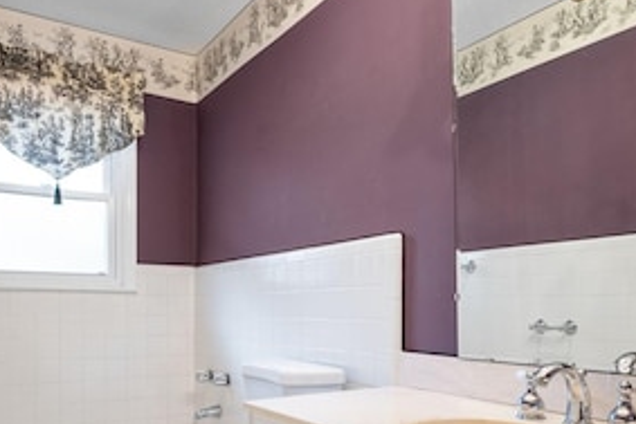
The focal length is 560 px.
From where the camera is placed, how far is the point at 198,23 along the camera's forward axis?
2935 mm

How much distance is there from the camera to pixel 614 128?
1.34m

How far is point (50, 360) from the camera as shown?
2.67m

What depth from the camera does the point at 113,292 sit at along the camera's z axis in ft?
9.46

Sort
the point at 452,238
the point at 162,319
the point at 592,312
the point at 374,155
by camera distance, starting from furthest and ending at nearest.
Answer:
the point at 162,319, the point at 374,155, the point at 452,238, the point at 592,312

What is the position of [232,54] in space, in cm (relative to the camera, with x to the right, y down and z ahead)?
(-43, -75, 294)

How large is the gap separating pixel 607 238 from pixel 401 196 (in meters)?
0.68

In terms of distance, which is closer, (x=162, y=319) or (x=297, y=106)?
(x=297, y=106)

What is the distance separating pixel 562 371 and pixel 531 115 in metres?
0.67

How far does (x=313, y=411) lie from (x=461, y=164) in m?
0.83

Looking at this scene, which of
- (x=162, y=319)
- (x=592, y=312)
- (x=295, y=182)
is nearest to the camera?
(x=592, y=312)

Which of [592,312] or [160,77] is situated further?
[160,77]

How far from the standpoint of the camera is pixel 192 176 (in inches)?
127

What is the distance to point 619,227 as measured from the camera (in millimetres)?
1301

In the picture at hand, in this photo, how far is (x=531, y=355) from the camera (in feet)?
4.55

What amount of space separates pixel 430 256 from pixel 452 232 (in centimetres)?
11

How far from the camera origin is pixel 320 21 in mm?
2331

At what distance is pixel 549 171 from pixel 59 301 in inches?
92.6

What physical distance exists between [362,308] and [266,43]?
4.49ft

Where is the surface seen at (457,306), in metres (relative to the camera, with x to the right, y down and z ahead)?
(0.40, 0.28, 1.60)

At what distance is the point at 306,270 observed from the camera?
7.22 feet

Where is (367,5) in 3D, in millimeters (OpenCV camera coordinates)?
(165, -691, 2106)

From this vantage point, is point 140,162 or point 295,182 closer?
point 295,182
